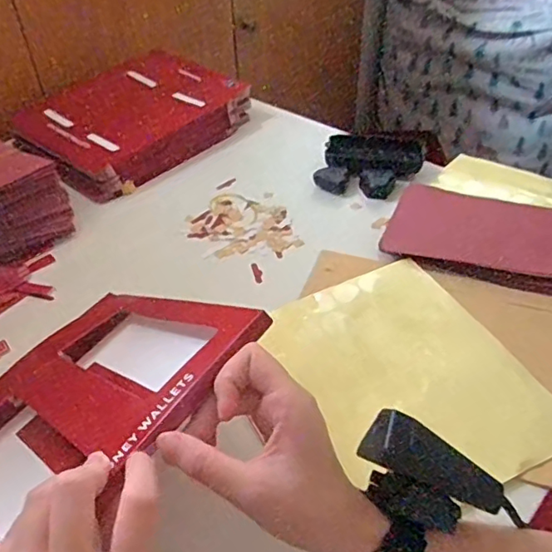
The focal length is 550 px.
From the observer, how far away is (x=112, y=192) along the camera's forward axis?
0.639 m

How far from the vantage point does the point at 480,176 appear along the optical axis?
0.695 metres

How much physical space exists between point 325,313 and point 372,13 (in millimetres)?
1144

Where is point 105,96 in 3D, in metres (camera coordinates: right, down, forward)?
(-0.229, -0.234, 0.763)

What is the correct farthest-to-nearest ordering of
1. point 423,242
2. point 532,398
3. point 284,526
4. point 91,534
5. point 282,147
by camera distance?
point 282,147 → point 423,242 → point 532,398 → point 284,526 → point 91,534

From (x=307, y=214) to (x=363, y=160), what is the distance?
0.350 feet

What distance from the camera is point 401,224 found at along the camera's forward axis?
0.593 m

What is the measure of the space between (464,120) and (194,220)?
1.022 metres

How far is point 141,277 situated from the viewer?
53.8cm

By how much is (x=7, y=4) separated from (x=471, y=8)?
3.272 feet

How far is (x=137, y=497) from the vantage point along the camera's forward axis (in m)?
0.216

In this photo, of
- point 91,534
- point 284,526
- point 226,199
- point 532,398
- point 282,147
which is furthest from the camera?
point 282,147

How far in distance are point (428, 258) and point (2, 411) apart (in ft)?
1.290

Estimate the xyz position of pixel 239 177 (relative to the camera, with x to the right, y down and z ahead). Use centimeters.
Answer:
(-4.5, -11.3, 67.9)

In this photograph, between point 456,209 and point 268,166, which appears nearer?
point 456,209

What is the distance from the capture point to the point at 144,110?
0.729 meters

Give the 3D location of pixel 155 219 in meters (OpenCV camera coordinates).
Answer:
(-0.134, -0.059, 0.615)

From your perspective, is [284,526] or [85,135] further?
[85,135]

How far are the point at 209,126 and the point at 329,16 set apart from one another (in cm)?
87.4

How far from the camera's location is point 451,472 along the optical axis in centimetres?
27.6

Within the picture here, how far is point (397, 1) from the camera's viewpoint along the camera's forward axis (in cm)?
140.0

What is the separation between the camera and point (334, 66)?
151.1cm
